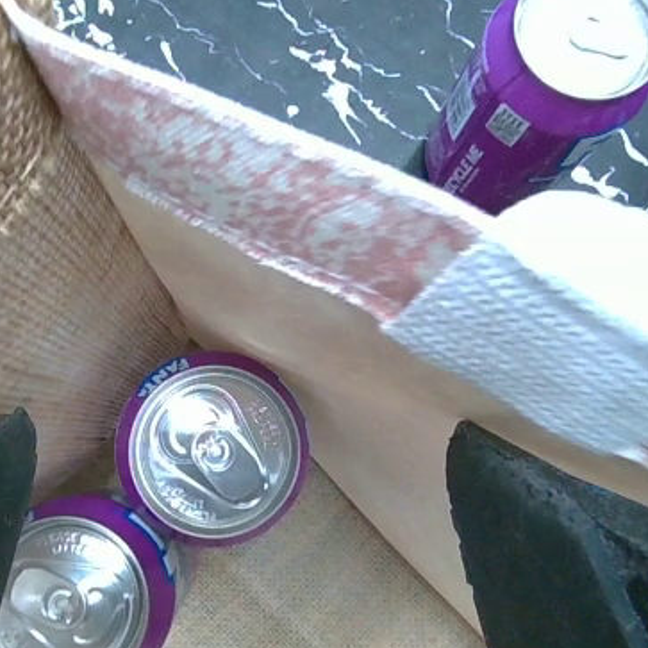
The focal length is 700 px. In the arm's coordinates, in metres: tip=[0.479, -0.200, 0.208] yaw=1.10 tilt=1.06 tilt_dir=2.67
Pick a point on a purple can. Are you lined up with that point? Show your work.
Purple can: at (561, 70)
Where the gripper would land if it went straight down: (237, 450)
Error right in the image ≈ 0.113 m
Error up in the image ≈ 0.131 m
Image right, in the arm's axes = (cos(yaw), sin(yaw)) = (cos(1.10), sin(1.10)) = (0.454, 0.891)
Image up, in the arm's axes = (-sin(yaw), cos(yaw)) = (-0.891, 0.454)
Move = error right × image right + error up × image up = 0.113 × (0.454, 0.891) + 0.131 × (-0.891, 0.454) = (-0.065, 0.160) m
Goal = tip + move = (0.479, -0.200) + (-0.065, 0.160) = (0.414, -0.040) m
Distance to move = √((-0.065)² + 0.160²) = 0.173 m
Lined up (within 0.02 m)? 0.173 ≥ 0.02, so no
